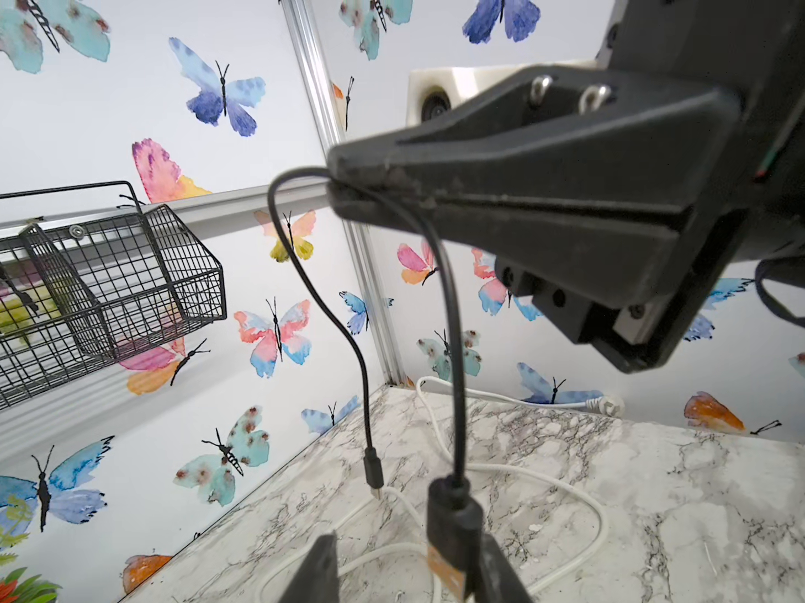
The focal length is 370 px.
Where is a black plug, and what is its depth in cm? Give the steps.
Pixel: (442, 508)
Edges: (454, 481), (454, 595)
Span in the image = 595 - 481 = 114 px
Physical span ≈ 2.9 cm
Depth = focal length * physical span / span in the image = 370 * 2.9 / 114 = 9.4 cm
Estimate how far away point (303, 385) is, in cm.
67.2
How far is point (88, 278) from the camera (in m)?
0.425
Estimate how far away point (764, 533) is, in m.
0.337
